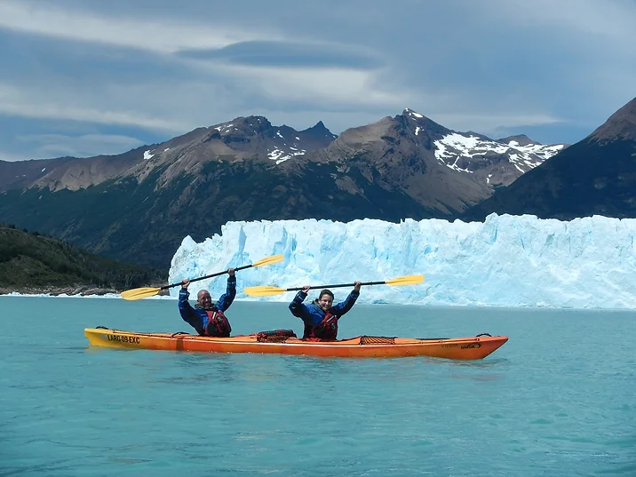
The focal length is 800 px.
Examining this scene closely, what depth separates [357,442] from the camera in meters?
9.93

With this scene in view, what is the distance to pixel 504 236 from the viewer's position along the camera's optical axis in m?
55.7

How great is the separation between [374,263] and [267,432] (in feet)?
157

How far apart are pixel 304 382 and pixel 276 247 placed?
45754 millimetres

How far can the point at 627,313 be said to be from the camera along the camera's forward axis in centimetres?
5556

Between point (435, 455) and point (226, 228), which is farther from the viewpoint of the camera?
point (226, 228)

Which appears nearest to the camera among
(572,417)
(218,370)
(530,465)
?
(530,465)

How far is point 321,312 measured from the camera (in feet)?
60.7

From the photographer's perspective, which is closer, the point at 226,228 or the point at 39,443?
the point at 39,443

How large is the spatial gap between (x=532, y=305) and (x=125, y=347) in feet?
134

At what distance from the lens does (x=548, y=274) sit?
55.7 meters

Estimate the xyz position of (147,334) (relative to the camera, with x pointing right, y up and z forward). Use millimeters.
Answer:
(-4400, -2469, 20594)

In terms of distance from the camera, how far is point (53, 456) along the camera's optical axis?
29.6 ft

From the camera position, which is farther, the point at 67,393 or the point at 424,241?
the point at 424,241

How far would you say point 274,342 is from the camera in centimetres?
1894

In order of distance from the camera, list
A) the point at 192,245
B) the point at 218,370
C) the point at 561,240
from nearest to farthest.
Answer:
the point at 218,370, the point at 561,240, the point at 192,245

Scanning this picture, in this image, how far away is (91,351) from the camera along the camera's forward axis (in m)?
20.7

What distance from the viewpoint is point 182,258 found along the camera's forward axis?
2756 inches

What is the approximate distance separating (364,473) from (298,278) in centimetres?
5020

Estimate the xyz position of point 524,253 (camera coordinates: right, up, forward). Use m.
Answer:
(14.41, -1.05, 55.84)

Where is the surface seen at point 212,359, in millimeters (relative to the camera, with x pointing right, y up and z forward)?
(-2425, -2783, 18438)

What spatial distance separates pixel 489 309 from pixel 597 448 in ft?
171

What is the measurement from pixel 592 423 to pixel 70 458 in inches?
286
